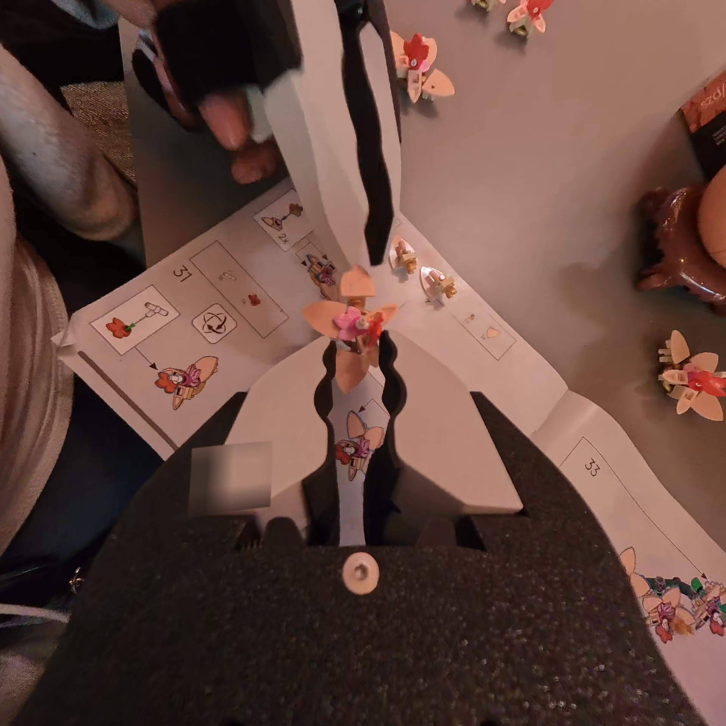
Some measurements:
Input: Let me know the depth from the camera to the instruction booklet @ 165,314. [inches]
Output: 5.8 in
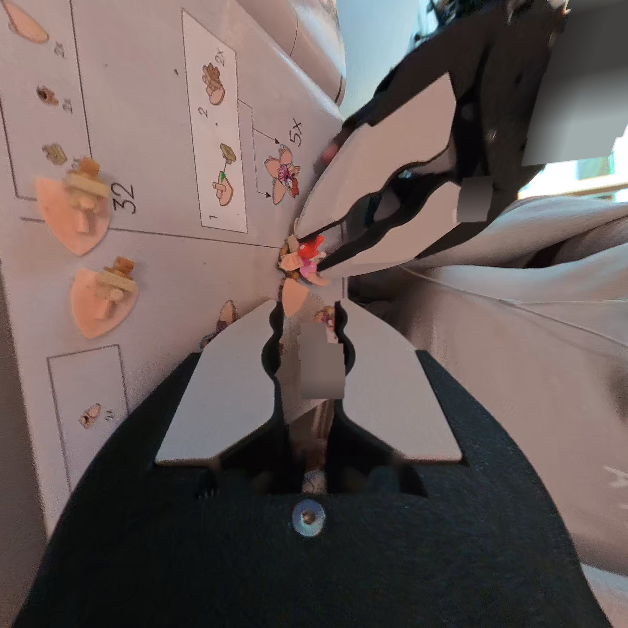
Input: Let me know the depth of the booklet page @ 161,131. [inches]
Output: 4.0 in
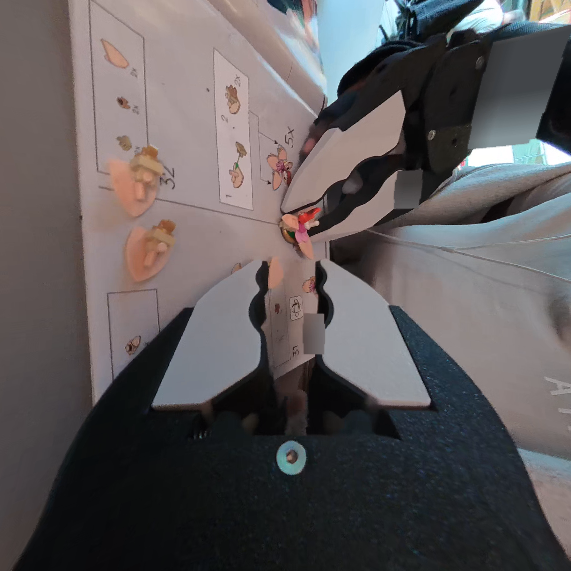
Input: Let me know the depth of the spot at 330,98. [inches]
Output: 9.4 in
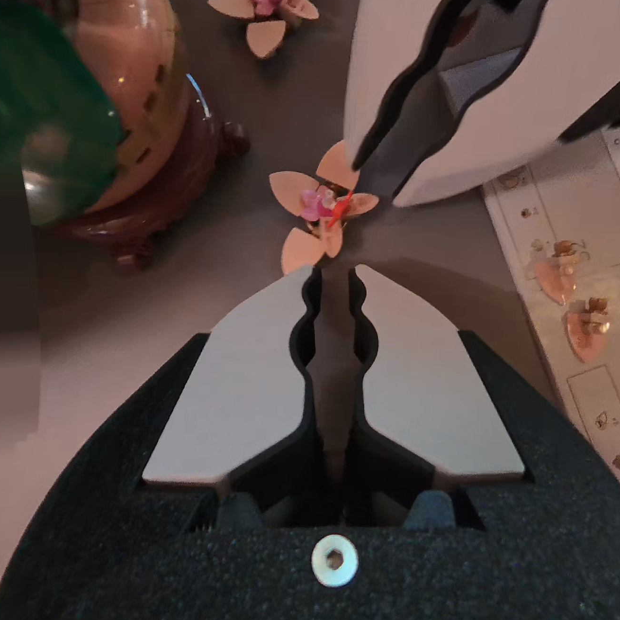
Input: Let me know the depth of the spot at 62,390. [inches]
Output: 6.3 in
